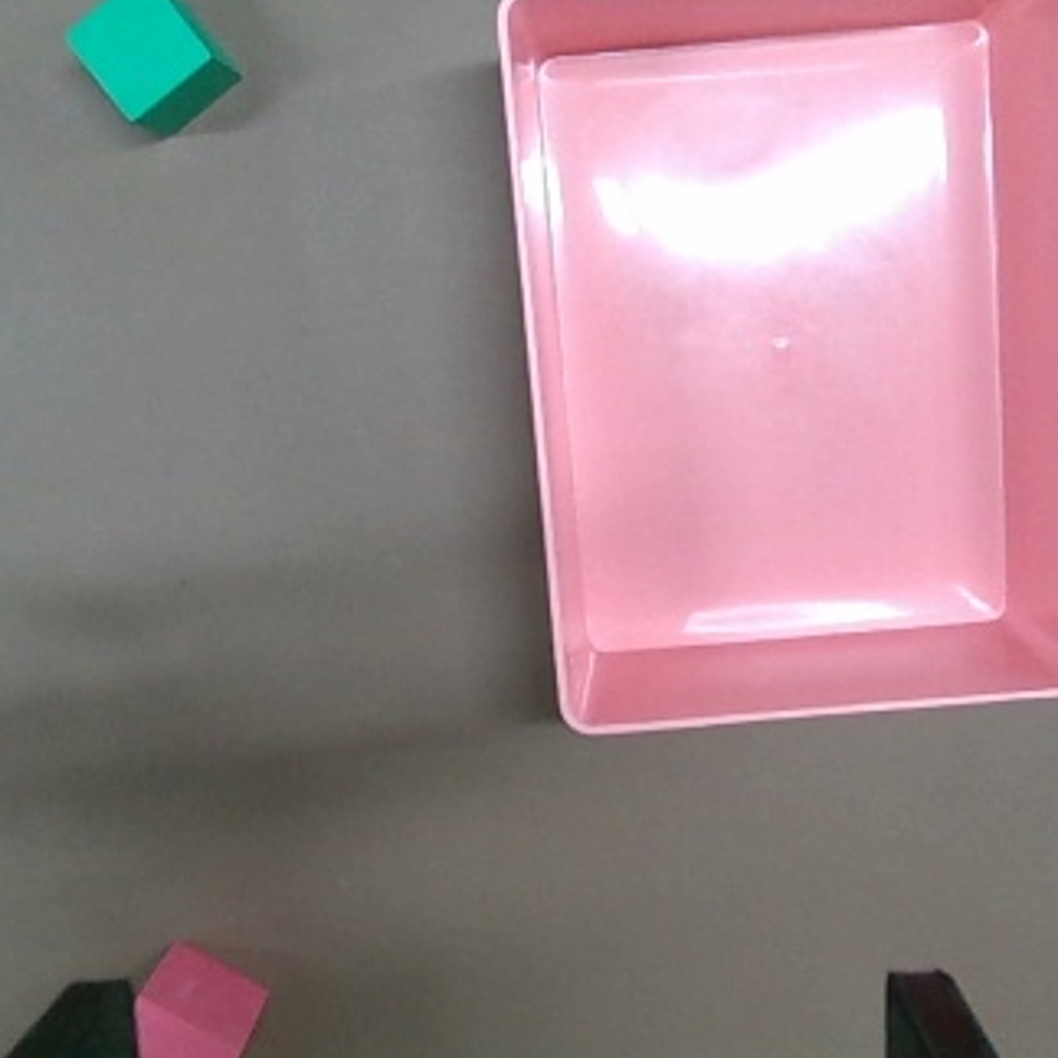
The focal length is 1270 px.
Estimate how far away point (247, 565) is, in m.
0.660
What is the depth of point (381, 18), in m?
0.610
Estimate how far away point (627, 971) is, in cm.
69.8
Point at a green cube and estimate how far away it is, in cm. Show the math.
Position in the image: (142, 44)
Edges: (106, 94), (194, 20)
Size in pixels = √((194 - 106)² + (94 - 20)²) = 115 px
Physical size ≈ 5.2 cm
Distance from the camera = focal length · physical size / size in pixels = 1270 · 5.2 / 115 = 57.4 cm
